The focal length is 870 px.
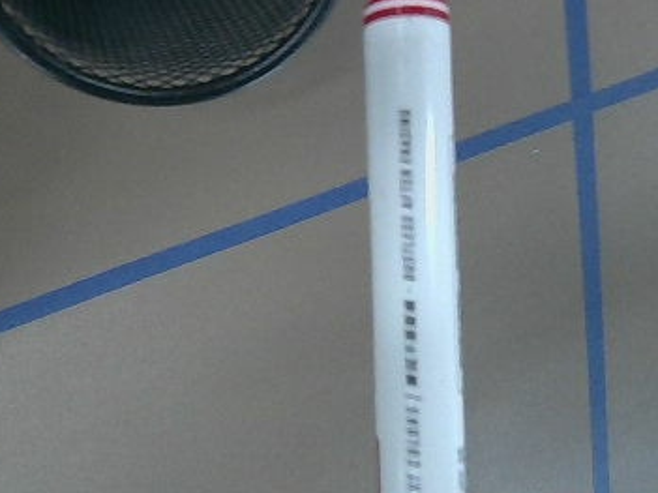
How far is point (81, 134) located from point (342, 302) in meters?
0.142

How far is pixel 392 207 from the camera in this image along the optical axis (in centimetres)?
14.2

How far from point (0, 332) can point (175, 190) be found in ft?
0.298

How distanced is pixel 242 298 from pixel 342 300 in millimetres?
47

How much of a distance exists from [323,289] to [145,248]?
0.083 metres

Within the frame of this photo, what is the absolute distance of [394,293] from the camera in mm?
143

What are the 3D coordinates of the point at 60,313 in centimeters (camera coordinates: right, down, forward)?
(-10.8, 2.7, 35.9)

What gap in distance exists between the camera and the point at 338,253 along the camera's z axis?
384mm

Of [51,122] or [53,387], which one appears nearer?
[51,122]

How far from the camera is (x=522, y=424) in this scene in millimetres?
490

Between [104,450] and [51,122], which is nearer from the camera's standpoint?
[51,122]

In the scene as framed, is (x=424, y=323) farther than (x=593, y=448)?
No

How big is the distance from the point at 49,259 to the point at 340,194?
0.390ft

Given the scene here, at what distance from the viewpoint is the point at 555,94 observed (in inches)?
14.67

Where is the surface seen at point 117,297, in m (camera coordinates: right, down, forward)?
(-0.087, 0.021, 0.363)

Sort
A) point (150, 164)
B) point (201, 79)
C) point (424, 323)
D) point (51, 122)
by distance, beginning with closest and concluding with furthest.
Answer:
point (424, 323) < point (201, 79) < point (51, 122) < point (150, 164)

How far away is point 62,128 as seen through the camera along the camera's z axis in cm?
31.7

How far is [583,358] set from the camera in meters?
0.474

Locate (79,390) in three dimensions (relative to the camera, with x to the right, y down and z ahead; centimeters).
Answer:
(-10.7, 6.2, 38.3)

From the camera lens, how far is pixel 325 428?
0.442 m

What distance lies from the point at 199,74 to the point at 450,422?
0.120m

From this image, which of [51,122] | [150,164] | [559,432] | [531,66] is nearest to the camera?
[51,122]

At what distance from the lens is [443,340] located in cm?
14.3
